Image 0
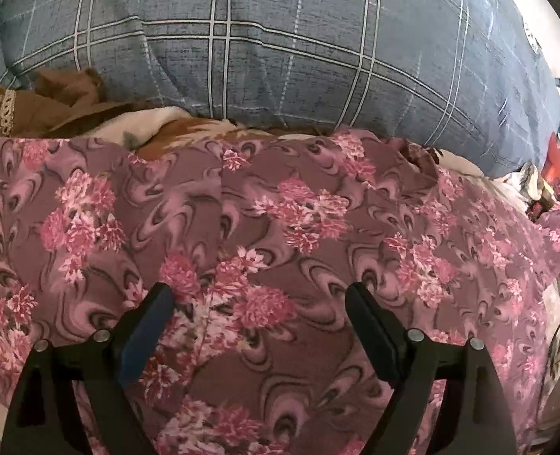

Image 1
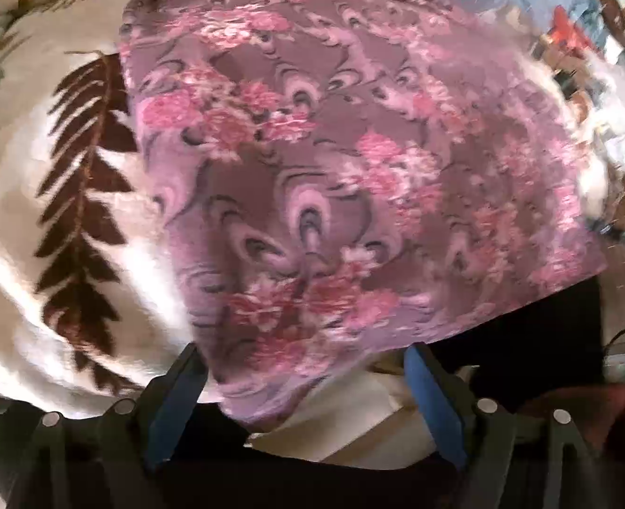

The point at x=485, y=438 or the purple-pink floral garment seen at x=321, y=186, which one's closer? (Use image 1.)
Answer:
the point at x=485, y=438
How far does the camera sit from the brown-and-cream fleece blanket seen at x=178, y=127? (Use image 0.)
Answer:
about 0.198 m
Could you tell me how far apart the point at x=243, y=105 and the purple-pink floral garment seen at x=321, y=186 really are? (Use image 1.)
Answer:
about 0.051 m
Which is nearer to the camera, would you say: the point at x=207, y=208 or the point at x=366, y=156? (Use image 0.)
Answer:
the point at x=207, y=208
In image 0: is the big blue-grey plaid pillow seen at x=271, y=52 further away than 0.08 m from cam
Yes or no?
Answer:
yes
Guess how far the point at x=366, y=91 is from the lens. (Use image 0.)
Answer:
about 0.219 m
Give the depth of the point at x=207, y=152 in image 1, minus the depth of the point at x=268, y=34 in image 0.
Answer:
-0.060 m
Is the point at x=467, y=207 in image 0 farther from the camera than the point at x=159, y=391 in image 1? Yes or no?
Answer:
yes
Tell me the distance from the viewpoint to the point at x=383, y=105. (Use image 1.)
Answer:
about 0.139 m
